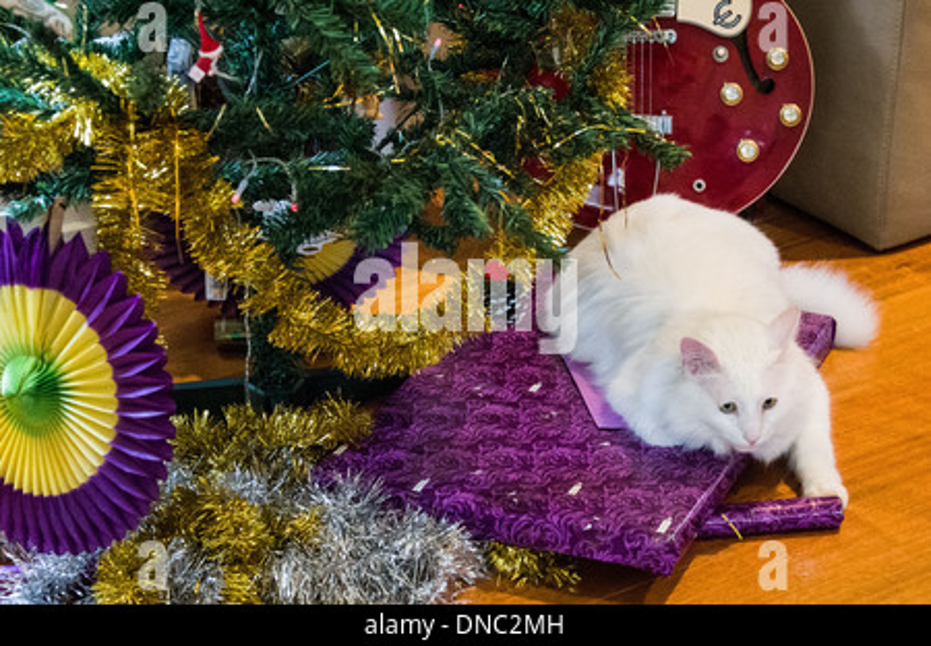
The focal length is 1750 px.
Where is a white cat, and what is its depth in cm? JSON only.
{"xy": [710, 336], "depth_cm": 203.8}
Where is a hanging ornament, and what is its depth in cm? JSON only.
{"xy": [205, 52], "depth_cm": 186.2}
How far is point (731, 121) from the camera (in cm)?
262.4
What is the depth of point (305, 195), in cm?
193.2
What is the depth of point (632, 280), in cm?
226.3
